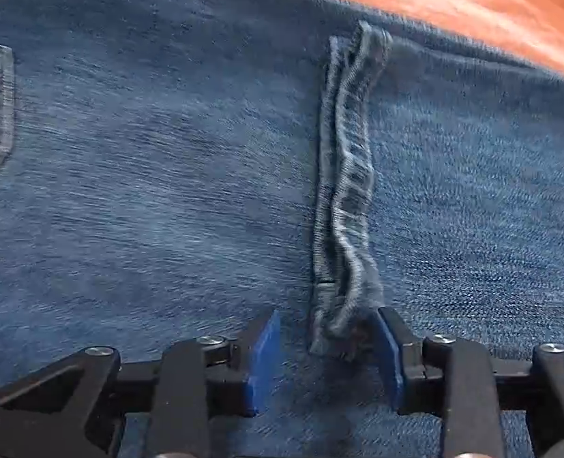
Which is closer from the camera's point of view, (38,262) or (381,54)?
(38,262)

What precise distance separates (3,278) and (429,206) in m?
0.17

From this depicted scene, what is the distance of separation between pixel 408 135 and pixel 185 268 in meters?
0.13

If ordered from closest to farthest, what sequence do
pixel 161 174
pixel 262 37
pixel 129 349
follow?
pixel 129 349, pixel 161 174, pixel 262 37

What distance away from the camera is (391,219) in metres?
0.21

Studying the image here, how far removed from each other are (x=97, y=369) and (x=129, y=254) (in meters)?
0.08

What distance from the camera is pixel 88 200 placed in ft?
0.58

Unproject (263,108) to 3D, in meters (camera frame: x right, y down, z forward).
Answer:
(-0.008, -0.053, 0.222)

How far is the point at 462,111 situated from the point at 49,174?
8.08 inches

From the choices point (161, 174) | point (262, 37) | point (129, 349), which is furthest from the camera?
point (262, 37)

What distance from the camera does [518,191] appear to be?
235mm

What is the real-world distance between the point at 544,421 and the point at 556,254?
0.16 m

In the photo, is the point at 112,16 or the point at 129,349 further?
the point at 112,16

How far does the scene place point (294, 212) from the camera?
0.655 ft

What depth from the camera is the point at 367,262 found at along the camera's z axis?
188 millimetres

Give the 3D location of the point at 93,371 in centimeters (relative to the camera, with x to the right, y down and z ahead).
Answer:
(-3.6, 2.7, 9.0)

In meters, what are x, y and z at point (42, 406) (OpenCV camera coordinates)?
(-0.045, 0.033, 0.084)

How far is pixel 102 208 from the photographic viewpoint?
176 mm

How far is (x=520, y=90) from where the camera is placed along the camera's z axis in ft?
0.91

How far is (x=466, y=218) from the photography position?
218mm

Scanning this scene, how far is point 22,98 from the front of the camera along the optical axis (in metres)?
0.19

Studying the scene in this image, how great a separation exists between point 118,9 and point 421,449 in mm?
234

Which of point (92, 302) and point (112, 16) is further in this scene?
point (112, 16)
